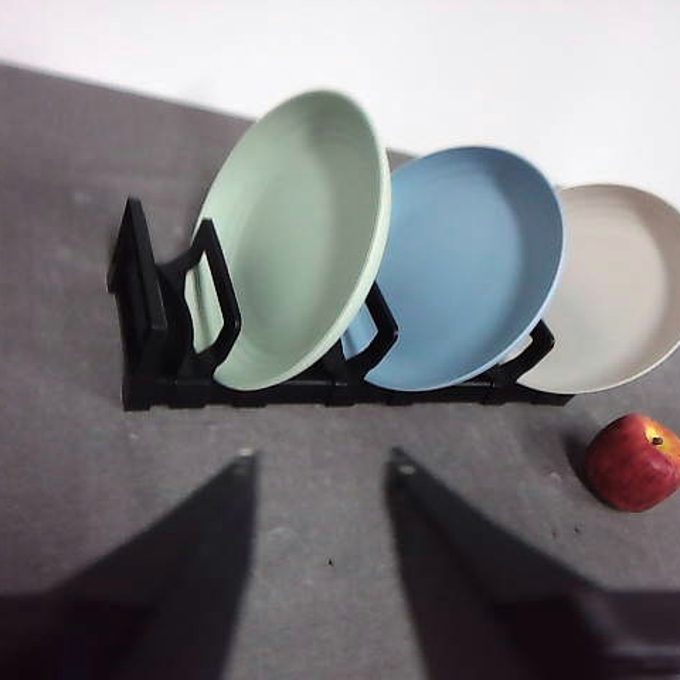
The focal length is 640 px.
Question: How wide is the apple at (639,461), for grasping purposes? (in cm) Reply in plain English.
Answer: Side to side, the width of the apple at (639,461) is about 7.7 cm.

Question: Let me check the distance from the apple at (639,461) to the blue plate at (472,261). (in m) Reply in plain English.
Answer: distance from the apple at (639,461) to the blue plate at (472,261) is roughly 0.205 m

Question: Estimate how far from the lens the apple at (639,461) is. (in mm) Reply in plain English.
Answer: From the lens, the apple at (639,461) is about 505 mm away.

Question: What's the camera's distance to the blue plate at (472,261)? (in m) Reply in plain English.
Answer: The blue plate at (472,261) has a depth from the camera of 0.490 m.

